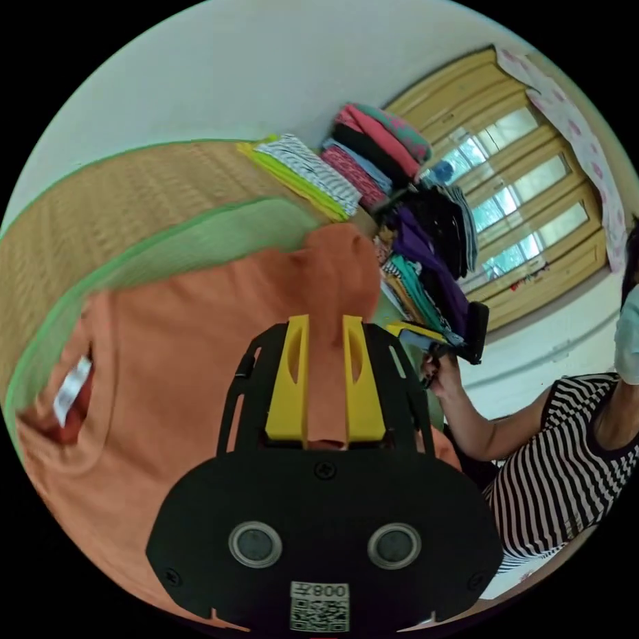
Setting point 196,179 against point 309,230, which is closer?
point 196,179

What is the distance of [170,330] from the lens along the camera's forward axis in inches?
6.88

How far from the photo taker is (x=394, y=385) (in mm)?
77

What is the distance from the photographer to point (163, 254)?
204mm

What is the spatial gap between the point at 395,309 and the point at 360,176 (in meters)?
0.601

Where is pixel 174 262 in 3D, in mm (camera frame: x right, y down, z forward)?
(-195, -78, 211)

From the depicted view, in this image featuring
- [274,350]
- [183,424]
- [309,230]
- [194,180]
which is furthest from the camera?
[309,230]

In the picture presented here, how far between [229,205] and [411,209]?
0.698m

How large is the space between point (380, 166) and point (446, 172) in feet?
2.033

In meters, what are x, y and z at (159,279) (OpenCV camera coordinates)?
(-0.201, -0.051, 0.191)

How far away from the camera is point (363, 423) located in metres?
0.064

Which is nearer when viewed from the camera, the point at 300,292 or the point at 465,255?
the point at 300,292

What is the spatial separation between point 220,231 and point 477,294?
5.477 feet

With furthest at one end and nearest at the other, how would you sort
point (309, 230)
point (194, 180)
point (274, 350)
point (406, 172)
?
1. point (406, 172)
2. point (309, 230)
3. point (194, 180)
4. point (274, 350)

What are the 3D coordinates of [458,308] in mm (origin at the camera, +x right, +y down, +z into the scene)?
(403, -34, 473)

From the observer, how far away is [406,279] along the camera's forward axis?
0.476 m

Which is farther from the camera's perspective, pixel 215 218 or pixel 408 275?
pixel 408 275

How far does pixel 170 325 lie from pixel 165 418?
0.097m

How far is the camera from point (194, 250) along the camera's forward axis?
0.236m

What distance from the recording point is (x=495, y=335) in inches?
51.51

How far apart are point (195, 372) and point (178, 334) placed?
0.046 metres

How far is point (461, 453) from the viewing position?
34.8 centimetres

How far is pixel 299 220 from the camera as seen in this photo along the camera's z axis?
1.385ft
